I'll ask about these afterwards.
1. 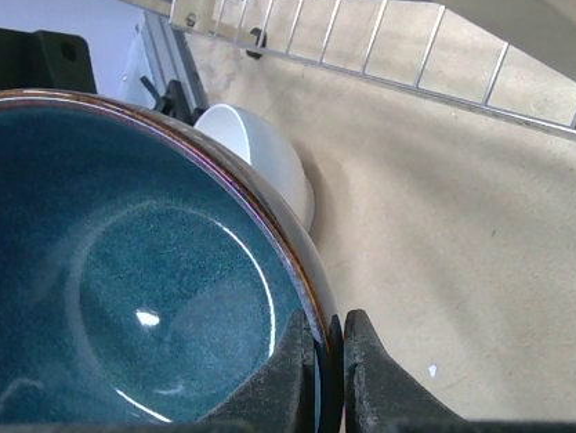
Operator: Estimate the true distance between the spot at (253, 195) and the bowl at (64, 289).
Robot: Roughly 10 cm.
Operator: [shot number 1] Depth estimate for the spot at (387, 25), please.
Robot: Roughly 32 cm.
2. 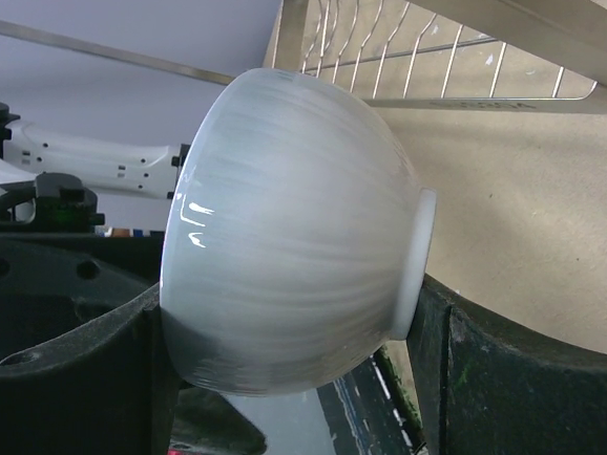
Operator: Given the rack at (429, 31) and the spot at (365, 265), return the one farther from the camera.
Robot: The rack at (429, 31).
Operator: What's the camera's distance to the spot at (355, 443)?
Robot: Roughly 39 cm.
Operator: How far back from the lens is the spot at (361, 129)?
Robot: Roughly 12 cm.
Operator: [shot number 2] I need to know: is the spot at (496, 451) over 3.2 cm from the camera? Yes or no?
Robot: Yes.
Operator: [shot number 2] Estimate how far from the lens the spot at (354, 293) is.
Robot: Roughly 11 cm.
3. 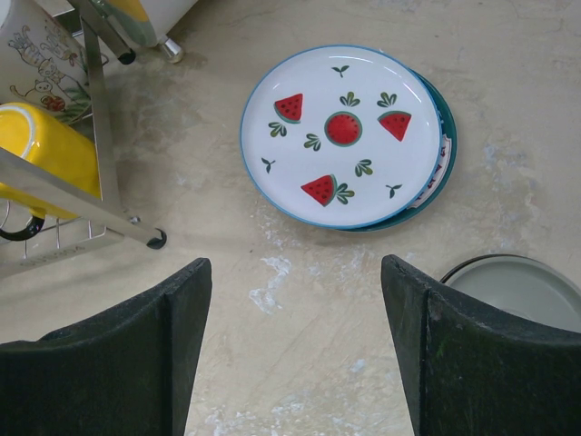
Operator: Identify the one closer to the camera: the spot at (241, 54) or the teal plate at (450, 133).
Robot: The teal plate at (450, 133).
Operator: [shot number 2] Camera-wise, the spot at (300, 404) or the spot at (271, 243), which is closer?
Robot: The spot at (271, 243).
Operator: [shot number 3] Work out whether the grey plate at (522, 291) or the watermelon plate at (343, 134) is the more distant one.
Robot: The watermelon plate.
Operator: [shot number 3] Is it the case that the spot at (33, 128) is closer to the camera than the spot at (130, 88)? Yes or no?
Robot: Yes.
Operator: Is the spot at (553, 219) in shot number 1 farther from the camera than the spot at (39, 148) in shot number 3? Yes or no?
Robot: No.
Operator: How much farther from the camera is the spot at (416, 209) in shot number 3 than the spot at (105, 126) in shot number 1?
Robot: 20 cm.
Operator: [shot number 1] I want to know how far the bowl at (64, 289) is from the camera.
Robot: Roughly 18 cm.
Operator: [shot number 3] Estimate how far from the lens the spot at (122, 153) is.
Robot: Roughly 44 cm.
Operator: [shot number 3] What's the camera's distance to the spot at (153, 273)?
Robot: Roughly 39 cm.
